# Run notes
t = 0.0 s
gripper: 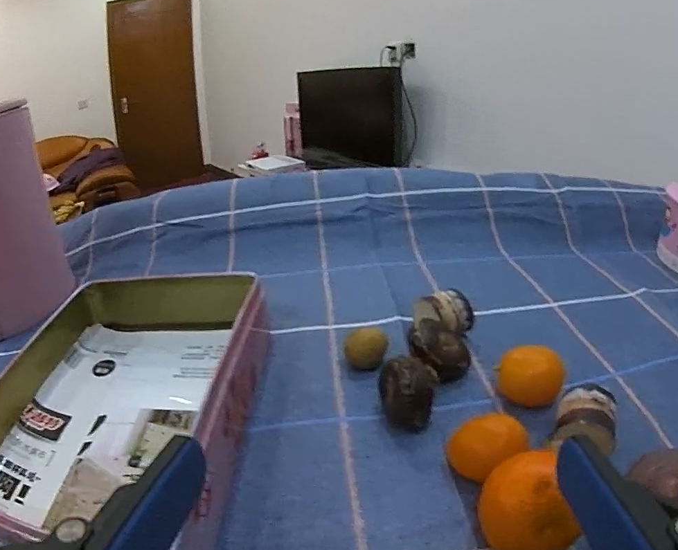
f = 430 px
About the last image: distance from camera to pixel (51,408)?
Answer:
224 millimetres
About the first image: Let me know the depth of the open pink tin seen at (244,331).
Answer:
234 millimetres
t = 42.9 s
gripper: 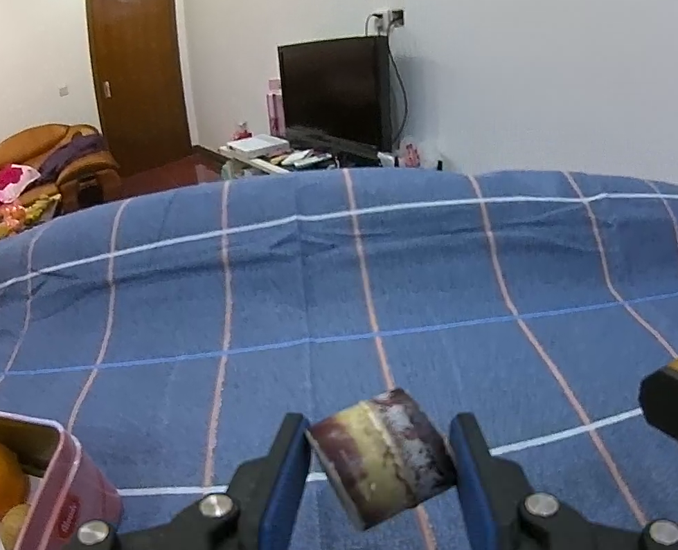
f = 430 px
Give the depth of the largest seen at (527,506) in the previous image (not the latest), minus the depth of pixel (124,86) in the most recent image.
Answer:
-3336 millimetres
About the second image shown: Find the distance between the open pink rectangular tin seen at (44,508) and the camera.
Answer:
104 millimetres
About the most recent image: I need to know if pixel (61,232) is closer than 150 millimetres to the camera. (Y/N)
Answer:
N
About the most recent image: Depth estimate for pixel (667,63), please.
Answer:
663 millimetres
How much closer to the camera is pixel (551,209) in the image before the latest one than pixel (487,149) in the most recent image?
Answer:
847 millimetres
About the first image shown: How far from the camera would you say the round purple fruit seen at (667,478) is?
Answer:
113 millimetres
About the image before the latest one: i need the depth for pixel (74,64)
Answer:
3116 millimetres
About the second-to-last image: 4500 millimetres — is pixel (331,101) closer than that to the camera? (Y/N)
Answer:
Y
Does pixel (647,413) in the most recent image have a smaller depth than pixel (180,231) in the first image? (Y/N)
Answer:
Y
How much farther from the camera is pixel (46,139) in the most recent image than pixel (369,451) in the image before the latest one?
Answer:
2679 millimetres
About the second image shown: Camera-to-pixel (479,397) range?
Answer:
195 millimetres
